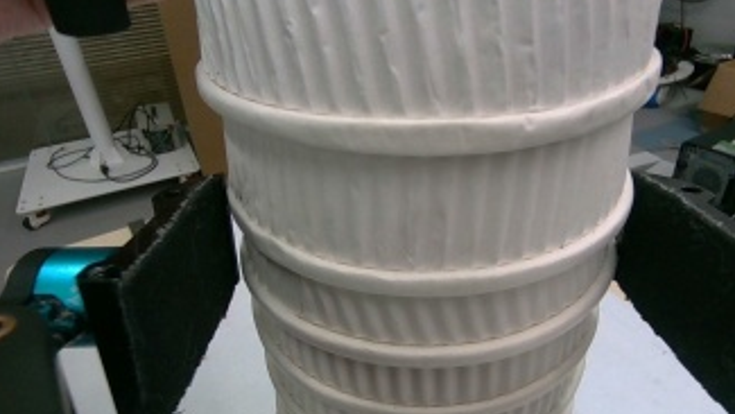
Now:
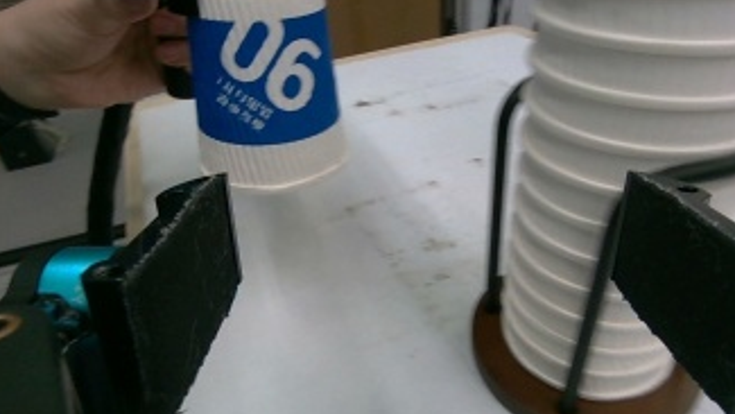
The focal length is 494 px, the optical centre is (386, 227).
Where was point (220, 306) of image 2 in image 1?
on the gripper
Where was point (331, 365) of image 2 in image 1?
out of view
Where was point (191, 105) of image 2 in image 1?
hidden
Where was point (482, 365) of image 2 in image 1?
out of view
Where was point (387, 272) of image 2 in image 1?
out of view
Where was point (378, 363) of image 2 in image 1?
out of view
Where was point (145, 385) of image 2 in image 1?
on the gripper
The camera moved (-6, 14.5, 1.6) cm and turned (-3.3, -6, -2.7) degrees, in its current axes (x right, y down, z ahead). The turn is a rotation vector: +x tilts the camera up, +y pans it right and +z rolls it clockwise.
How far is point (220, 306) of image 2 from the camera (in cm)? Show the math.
Match in image 1: it moves with the camera, so can't triangulate
Estimated depth ≈ 9.7 cm
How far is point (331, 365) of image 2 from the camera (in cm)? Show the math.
Match in image 1: out of view, so can't triangulate
Estimated depth ≈ 24.7 cm
